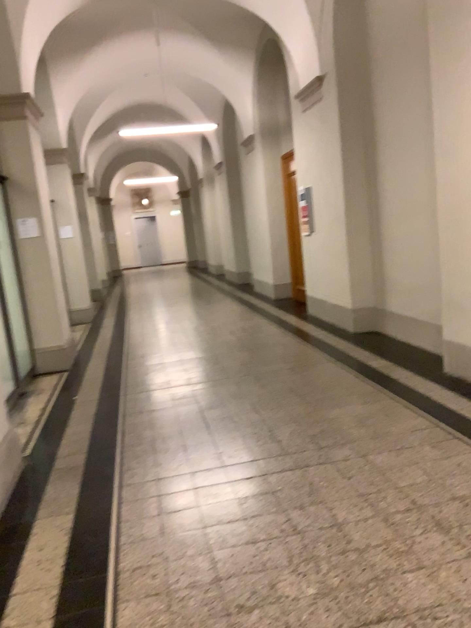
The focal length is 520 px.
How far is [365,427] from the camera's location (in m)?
3.48

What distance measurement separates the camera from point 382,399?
395 cm

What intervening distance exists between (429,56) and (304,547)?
383cm

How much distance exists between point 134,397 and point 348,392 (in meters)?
1.82

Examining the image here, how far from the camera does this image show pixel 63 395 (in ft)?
15.8

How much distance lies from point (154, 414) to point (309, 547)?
2.09 metres

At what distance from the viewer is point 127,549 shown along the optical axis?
7.82 feet

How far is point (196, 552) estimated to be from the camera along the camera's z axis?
231 cm

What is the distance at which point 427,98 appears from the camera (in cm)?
451

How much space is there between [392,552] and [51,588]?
1424 millimetres

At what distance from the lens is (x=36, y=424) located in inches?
161

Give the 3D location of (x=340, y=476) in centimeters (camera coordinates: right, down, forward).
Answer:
(58, 93, 287)

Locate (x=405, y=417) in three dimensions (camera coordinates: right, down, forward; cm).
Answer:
(117, 75, 358)

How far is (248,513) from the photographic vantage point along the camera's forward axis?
8.52 feet

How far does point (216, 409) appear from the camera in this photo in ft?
13.5

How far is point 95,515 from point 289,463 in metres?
1.12

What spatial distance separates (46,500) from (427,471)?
2096 millimetres

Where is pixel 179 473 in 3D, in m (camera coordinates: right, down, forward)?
(-0.33, 0.98, 3.09)
